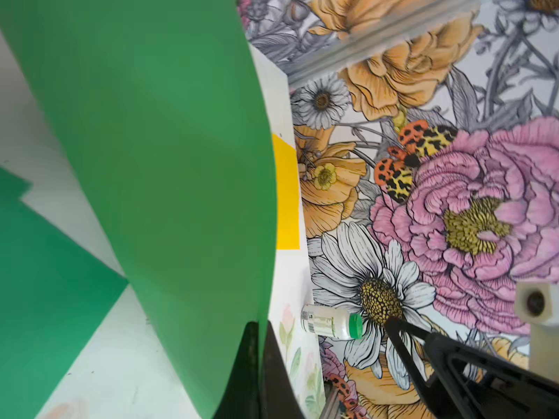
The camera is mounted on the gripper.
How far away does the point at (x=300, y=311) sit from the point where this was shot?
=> ~484mm
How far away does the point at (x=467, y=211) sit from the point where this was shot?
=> ~453mm
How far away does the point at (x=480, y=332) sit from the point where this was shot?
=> ~462mm
